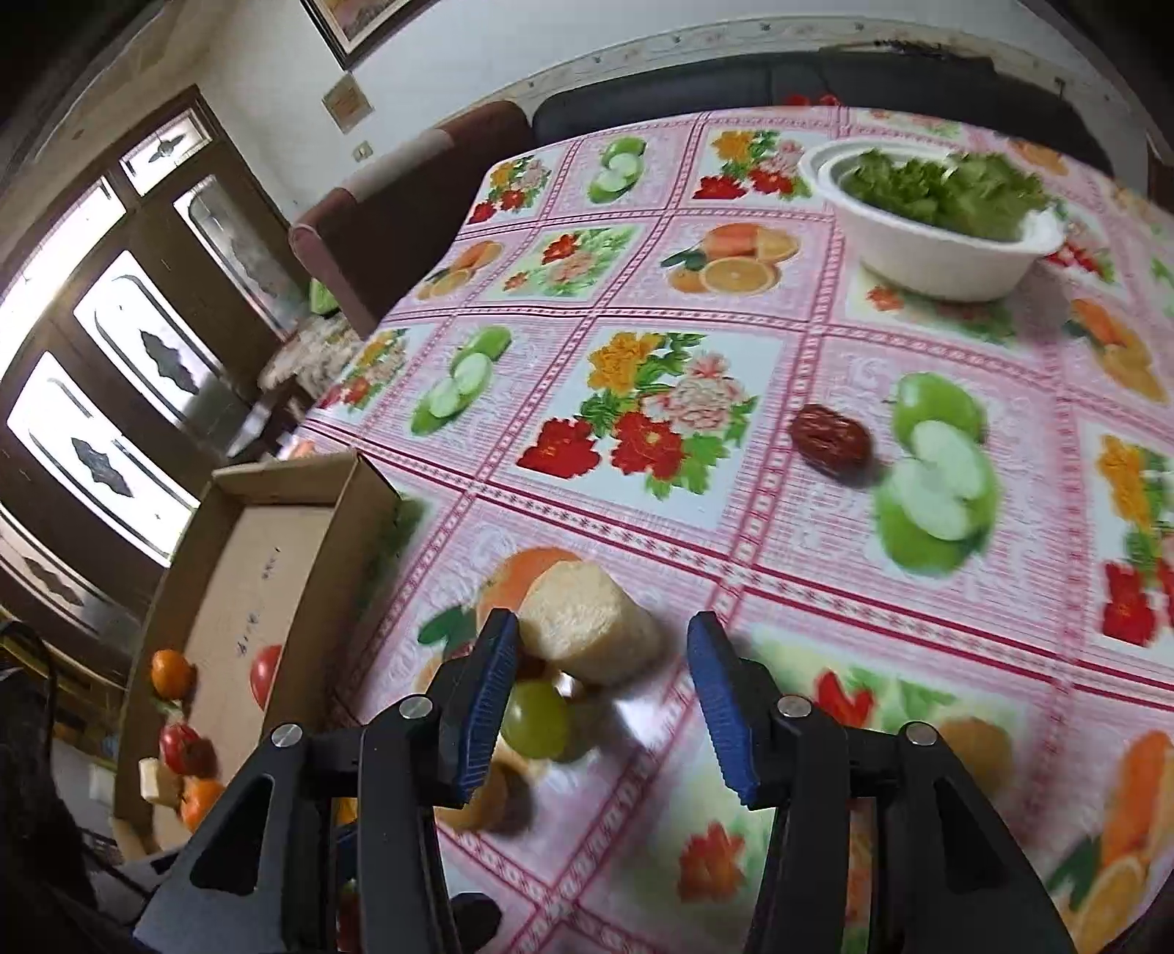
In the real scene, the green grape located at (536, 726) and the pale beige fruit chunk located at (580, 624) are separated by 4 centimeters, point to point.
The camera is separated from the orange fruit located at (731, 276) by 22 centimeters.
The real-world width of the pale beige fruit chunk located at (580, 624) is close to 3 centimeters.
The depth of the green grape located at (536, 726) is 12 centimeters.
